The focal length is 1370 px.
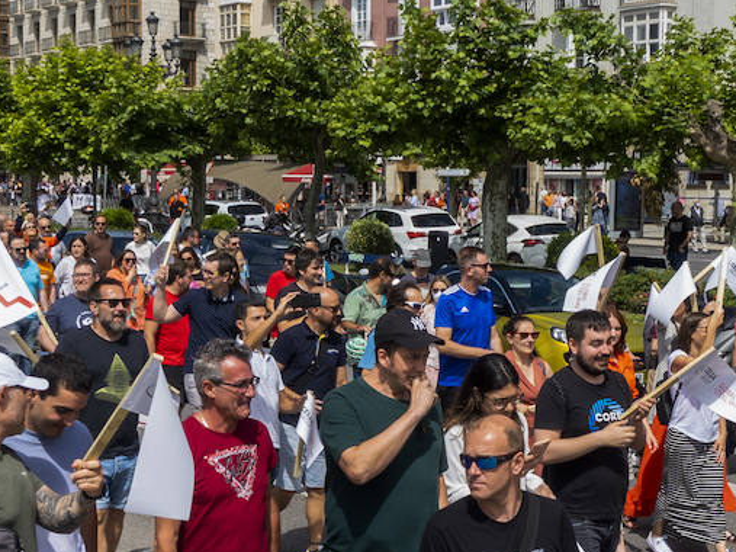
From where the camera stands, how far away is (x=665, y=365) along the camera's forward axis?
9.14 meters

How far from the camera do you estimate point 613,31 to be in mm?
29139

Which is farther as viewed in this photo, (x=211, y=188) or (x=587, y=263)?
(x=211, y=188)

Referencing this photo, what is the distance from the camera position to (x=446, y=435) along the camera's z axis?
20.9 ft

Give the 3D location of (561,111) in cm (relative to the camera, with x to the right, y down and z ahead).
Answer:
(360, -305, 2548)

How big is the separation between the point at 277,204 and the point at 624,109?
68.1 feet

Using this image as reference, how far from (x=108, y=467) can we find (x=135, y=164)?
31.9 m

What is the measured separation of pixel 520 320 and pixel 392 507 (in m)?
3.00

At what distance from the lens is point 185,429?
195 inches

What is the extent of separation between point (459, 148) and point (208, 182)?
34085mm

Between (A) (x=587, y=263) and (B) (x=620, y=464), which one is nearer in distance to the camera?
(B) (x=620, y=464)

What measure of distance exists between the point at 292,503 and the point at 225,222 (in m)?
24.9

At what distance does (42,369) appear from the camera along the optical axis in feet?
16.0

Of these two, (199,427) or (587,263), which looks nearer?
(199,427)

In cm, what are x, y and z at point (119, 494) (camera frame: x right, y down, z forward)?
(-143, 127, 799)

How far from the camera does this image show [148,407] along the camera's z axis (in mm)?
4805

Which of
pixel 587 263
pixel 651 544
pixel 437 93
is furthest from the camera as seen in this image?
pixel 437 93

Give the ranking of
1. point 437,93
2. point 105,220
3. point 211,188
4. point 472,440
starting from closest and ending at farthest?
point 472,440 → point 437,93 → point 105,220 → point 211,188

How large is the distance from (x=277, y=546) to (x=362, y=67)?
34214mm

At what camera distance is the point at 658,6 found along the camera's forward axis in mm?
50855

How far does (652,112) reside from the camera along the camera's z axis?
27.0 metres

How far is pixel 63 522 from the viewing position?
4705 millimetres

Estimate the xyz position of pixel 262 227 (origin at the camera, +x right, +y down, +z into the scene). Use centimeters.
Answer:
(-288, -132, 3789)
